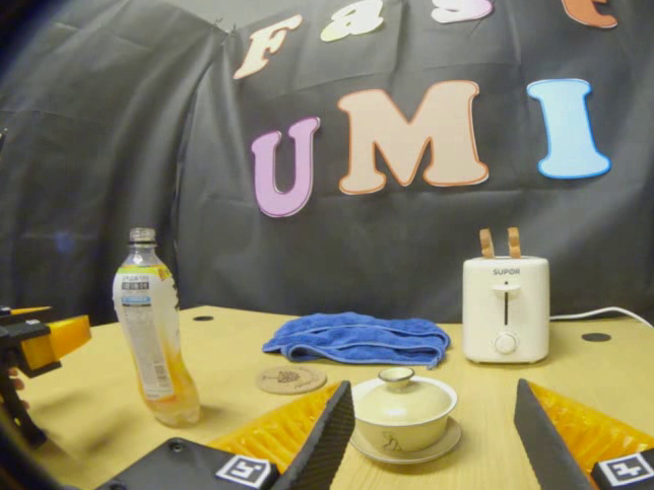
Ranking the cream teacup at (404, 411) and the round brown coaster at (290, 378) by distance from the camera, which comes out farther?
For the cream teacup at (404, 411) versus the round brown coaster at (290, 378), the deeper object is the round brown coaster.

Ranking the white toaster at (506, 307) and the blue folded cloth at (357, 338) by distance from the camera, which comes out farther?
For the white toaster at (506, 307) versus the blue folded cloth at (357, 338), the deeper object is the blue folded cloth.

Ranking the surface at (374, 433) and the surface at (180, 183) by distance from the camera, which comes out farther?
For the surface at (374, 433) versus the surface at (180, 183), the deeper object is the surface at (180, 183).

Ranking the surface at (507, 132) and the surface at (397, 443) by distance from the camera, which comes out farther?
For the surface at (507, 132) versus the surface at (397, 443), the deeper object is the surface at (507, 132).

Ranking the surface at (219, 340) and the surface at (442, 19) by distance from the camera, which comes out farther?
For the surface at (219, 340) versus the surface at (442, 19), the deeper object is the surface at (442, 19).

Depth estimate for the surface at (159, 269), please. I need it in centimeters.
The z-distance from the camera to the surface at (159, 269) is 31.9 centimeters.

